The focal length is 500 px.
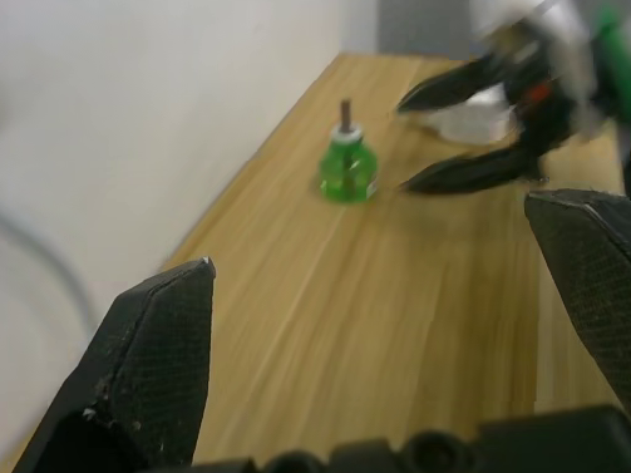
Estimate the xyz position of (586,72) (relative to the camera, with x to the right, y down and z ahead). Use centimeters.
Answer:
(14.2, -8.6, 25.1)

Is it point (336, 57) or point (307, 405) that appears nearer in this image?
point (307, 405)

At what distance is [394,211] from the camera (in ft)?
1.159

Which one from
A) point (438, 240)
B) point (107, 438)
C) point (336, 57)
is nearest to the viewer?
point (107, 438)

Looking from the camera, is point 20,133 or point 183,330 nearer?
point 183,330

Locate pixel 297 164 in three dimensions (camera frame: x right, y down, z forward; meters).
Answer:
(-0.014, -0.059, 0.406)

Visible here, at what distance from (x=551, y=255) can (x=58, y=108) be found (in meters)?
0.246

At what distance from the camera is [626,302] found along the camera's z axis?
2.81 inches

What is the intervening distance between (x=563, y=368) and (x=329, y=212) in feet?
0.583

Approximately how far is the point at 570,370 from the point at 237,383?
0.176 metres

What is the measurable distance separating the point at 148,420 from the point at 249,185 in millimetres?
327

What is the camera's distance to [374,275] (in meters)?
0.309

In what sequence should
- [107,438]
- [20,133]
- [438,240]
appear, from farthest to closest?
[438,240] → [20,133] → [107,438]

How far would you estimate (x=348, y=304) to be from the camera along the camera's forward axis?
29.2 cm

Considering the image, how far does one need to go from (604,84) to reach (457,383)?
176 millimetres

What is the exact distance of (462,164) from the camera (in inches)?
13.04

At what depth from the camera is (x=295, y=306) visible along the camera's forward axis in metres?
0.293

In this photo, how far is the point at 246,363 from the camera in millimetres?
268

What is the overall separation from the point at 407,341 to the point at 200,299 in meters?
0.197

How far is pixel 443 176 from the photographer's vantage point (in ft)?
1.108

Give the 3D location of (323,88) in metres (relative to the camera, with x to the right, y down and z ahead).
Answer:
(0.008, -0.157, 0.519)

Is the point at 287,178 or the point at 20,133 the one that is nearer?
the point at 20,133

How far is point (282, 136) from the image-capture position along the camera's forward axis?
44.2cm
